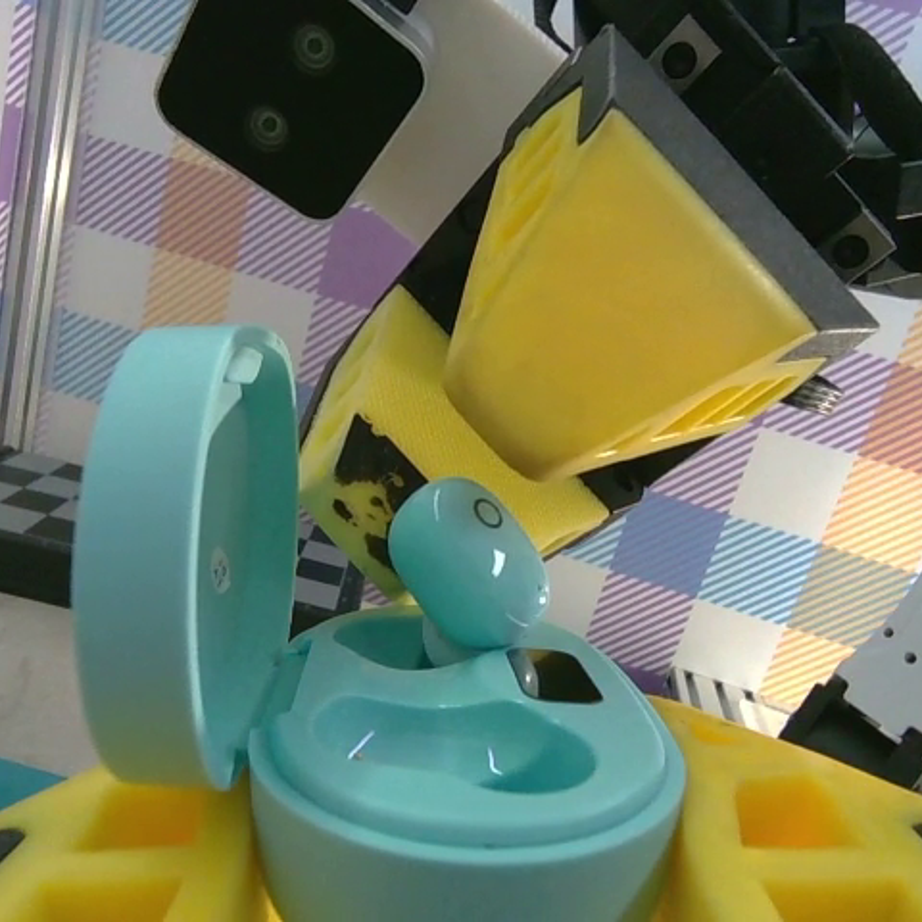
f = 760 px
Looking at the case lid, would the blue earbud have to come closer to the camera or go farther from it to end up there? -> Closer.
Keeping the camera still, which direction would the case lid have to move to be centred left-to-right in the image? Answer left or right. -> Right.
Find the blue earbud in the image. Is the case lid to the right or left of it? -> Left.
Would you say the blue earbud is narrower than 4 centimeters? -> Yes.
